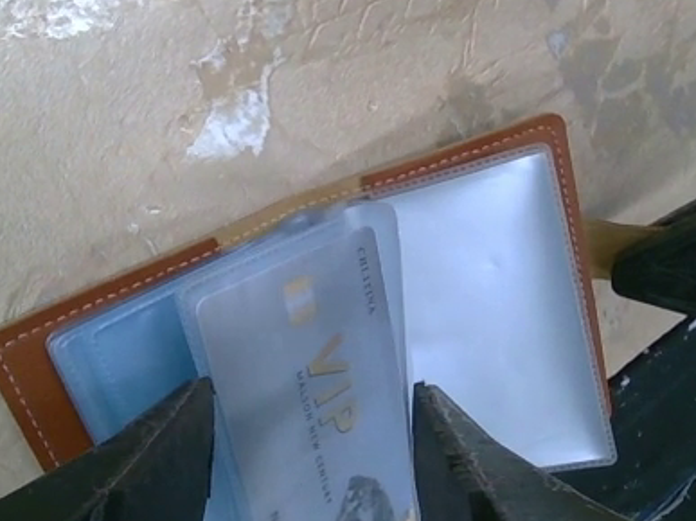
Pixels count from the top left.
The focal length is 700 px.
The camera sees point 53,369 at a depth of 6.1 inches.
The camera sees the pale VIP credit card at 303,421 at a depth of 6.5 inches.
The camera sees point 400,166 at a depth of 7.8 inches.
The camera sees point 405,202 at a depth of 7.5 inches.
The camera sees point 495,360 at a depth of 7.9 inches.
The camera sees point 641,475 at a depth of 10.6 inches.
